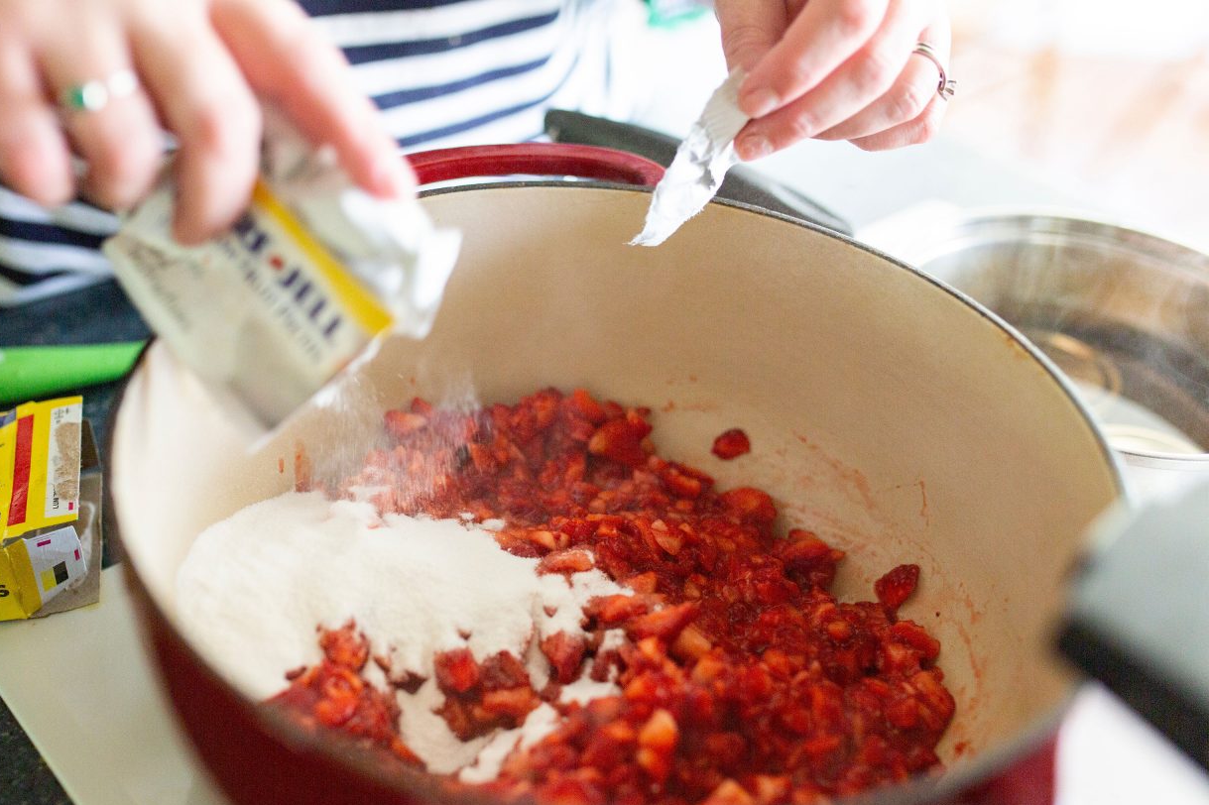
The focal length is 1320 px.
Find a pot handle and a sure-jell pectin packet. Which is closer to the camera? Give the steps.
Pot handle: at (536, 163), depth: about 50.9 cm
Sure-jell pectin packet: at (287, 280), depth: about 34.2 cm
Depths: 34.2 < 50.9
Answer: sure-jell pectin packet
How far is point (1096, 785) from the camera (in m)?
0.430
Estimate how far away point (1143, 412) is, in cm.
60.1
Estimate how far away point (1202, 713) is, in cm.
26.8
